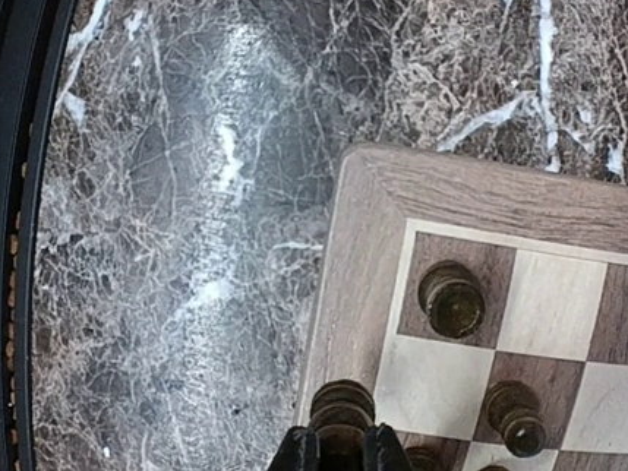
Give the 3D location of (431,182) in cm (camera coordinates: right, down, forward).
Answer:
(3.3, -1.5, 13.9)

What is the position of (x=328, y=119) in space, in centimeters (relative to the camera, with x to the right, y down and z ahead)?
(0.5, -3.9, 16.7)

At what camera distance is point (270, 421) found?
7.01 inches

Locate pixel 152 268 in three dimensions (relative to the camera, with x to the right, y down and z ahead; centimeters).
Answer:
(-6.0, 1.3, 18.1)

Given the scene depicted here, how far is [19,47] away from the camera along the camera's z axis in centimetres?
18.7

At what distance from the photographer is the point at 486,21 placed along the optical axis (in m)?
0.16

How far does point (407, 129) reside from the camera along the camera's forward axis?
0.535 feet

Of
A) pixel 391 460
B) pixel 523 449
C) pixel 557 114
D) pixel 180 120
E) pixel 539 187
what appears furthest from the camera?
pixel 180 120

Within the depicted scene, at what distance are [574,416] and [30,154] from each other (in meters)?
0.23

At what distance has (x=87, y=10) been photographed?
0.592 ft

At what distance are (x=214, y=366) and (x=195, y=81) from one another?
105mm

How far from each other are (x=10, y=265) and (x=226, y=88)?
127mm

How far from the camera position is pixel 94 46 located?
0.592 feet

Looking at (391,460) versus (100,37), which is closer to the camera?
(391,460)

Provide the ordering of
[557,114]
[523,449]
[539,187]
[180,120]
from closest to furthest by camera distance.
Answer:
1. [523,449]
2. [539,187]
3. [557,114]
4. [180,120]

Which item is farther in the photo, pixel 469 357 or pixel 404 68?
pixel 404 68

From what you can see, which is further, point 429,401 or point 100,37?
point 100,37

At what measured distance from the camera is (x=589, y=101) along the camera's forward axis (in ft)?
0.50

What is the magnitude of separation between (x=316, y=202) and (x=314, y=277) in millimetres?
25

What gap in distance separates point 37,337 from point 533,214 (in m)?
0.20

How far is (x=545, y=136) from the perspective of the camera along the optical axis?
0.509 feet

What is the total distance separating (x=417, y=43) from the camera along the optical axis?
6.31 inches

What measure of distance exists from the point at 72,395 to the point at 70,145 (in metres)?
0.10
